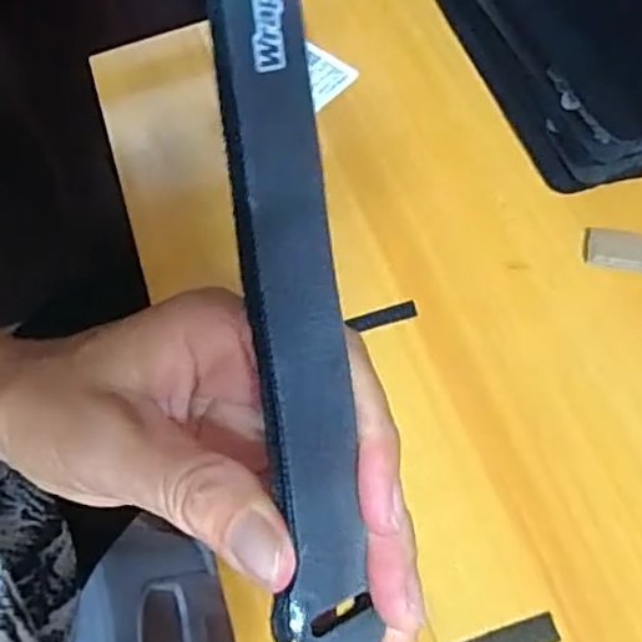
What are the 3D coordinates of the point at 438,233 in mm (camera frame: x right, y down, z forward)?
(61, -47, 390)

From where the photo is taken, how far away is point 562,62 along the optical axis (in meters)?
0.40

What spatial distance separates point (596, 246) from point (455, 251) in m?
0.07

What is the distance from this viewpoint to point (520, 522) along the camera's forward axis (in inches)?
12.71

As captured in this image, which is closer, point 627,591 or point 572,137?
point 627,591

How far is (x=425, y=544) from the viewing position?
320 mm

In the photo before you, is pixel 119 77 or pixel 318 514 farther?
pixel 119 77

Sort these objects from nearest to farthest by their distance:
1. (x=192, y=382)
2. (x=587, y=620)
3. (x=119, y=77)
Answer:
(x=192, y=382), (x=587, y=620), (x=119, y=77)

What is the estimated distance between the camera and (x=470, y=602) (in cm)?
31.2

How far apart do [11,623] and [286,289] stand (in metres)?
0.23

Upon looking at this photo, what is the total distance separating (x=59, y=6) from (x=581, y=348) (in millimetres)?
475

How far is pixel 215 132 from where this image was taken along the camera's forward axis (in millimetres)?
652

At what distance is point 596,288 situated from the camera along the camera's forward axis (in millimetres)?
371

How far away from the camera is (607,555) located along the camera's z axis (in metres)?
0.32

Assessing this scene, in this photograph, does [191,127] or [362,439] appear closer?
[362,439]

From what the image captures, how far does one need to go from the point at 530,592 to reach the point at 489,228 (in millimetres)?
174

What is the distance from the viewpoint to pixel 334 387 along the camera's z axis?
0.17m

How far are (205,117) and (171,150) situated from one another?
47 millimetres

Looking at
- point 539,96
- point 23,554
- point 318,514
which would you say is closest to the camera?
point 318,514

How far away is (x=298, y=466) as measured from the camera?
16.8 cm

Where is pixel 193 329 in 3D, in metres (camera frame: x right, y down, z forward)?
(-0.034, 0.002, 0.199)

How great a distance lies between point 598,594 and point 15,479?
282mm

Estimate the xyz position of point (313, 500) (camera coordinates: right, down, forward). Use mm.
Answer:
(-2, 39, 170)
